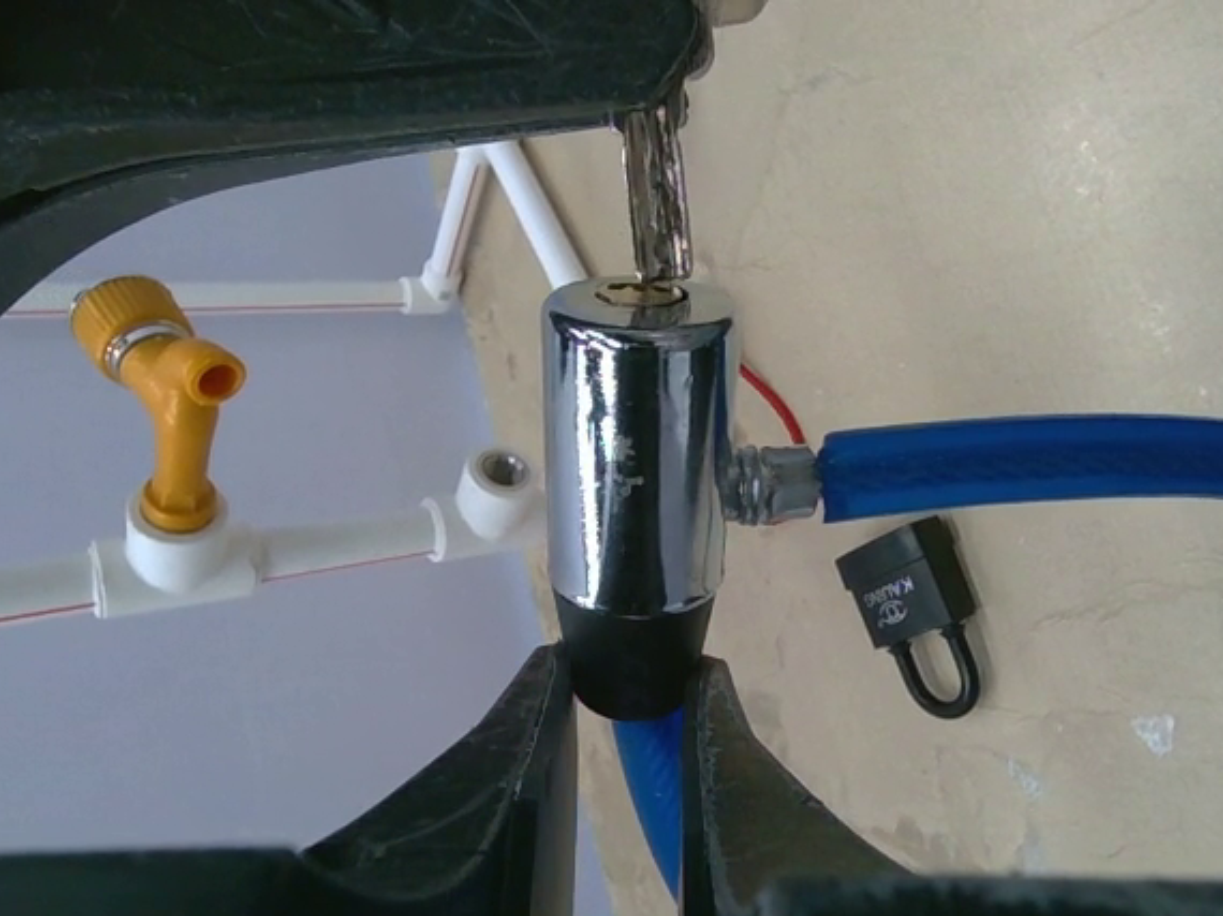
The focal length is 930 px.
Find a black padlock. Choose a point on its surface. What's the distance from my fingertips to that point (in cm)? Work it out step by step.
Where the fingertips would meet: pixel (634, 674), depth ≈ 14.8 cm
Black padlock: pixel (906, 580), depth ≈ 41.2 cm
Ahead = object depth - fingertip depth = 41.2 - 14.8 = 26.4 cm
Right of the fingertips ≈ 10.7 cm
Down from the fingertips ≈ 0.1 cm
Distance = sqrt(ahead^2 + right^2 + down^2) = sqrt(26.4^2 + 10.7^2 + 0.1^2) = 28.5 cm
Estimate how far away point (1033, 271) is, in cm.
36.8
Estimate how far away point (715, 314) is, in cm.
11.0
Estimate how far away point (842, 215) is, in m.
0.449
